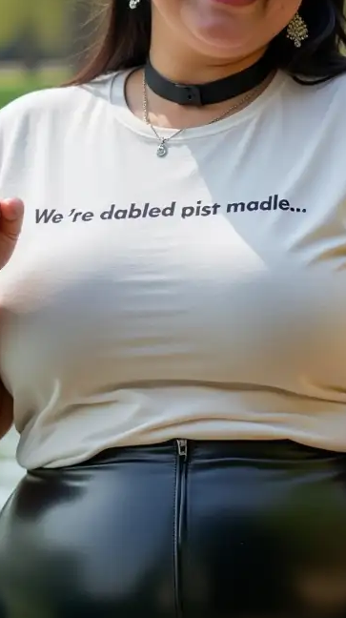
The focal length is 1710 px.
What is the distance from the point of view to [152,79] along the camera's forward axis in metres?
2.42

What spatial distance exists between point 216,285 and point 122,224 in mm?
171

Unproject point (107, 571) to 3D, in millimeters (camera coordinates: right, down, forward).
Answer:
(-79, 314, 2068)

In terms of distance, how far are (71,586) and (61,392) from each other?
24cm

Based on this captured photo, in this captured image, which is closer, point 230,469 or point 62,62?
point 230,469

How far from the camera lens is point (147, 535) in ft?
6.74

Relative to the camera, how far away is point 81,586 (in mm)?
2085

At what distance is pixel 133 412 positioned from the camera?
2100 millimetres

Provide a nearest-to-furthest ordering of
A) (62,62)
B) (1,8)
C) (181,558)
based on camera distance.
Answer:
(181,558) < (1,8) < (62,62)

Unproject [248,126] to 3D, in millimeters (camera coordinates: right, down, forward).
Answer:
(100, -242, 2254)

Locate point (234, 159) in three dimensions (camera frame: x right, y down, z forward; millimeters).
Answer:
(79, -194, 2214)

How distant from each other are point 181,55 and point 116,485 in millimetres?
633

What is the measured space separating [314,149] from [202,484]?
451mm

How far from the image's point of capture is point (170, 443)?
208cm

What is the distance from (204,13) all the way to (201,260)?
37 cm

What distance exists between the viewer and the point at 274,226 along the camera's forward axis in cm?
212

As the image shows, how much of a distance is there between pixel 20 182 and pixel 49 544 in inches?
19.9

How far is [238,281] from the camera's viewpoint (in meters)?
2.07

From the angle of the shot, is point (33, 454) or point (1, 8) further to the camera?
point (1, 8)

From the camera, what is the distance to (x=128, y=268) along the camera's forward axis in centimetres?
214

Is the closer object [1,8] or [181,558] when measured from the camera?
[181,558]

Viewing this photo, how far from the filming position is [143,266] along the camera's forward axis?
2130mm

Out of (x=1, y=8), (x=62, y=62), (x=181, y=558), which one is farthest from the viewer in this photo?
(x=62, y=62)
